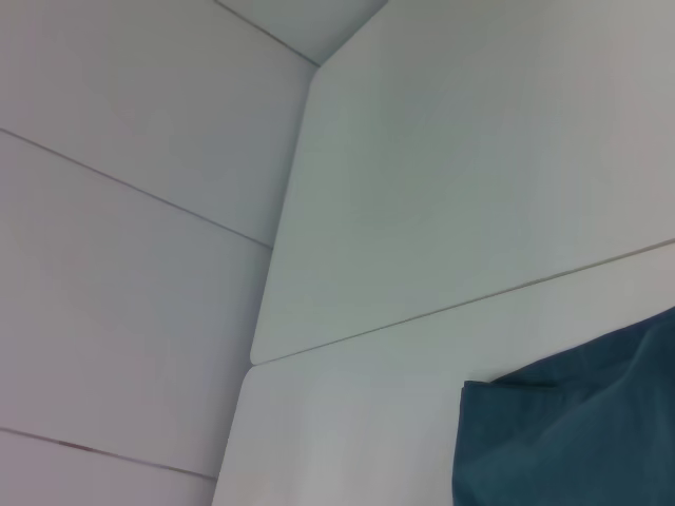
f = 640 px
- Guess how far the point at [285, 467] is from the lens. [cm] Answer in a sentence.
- The picture puts the point at [285, 467] at a depth of 78.6 cm.
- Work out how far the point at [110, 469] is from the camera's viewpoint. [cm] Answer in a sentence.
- Relative to the camera, the point at [110, 469] sits at a depth of 88.7 cm.
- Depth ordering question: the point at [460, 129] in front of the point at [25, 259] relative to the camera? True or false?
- true
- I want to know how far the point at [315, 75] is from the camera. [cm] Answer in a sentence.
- Measured from the camera, the point at [315, 75] is 121.4 cm away.
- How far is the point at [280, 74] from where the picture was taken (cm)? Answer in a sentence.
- Along the camera's viewing axis, the point at [280, 74] is 117.8 cm out.
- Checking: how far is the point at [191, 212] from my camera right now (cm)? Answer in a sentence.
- As far as I can tell, the point at [191, 212] is 102.5 cm from the camera.
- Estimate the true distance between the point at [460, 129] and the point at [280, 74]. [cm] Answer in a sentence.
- Going straight from the point at [460, 129] to the point at [280, 74] covers 53.7 cm.
